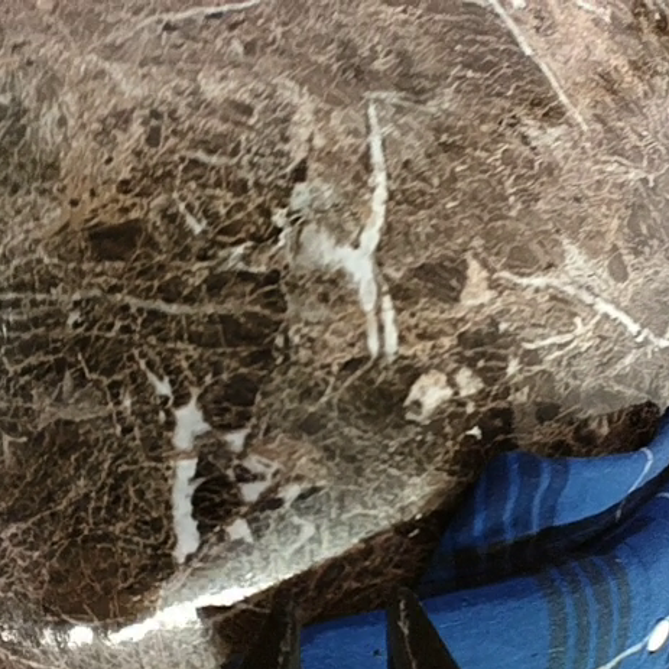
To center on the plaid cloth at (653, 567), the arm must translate right.
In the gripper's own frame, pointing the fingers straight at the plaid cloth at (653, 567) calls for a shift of 10 centimeters to the right and 3 centimeters down.
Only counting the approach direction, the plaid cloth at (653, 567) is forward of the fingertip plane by 3 centimeters.
